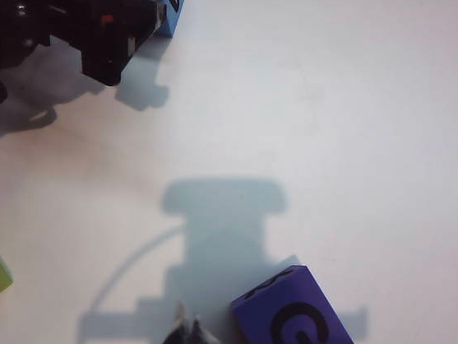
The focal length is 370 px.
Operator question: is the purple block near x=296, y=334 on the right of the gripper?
Yes.
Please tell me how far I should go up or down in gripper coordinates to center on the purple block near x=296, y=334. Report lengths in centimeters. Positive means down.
10.1
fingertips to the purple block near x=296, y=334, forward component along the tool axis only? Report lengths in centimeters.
7.3
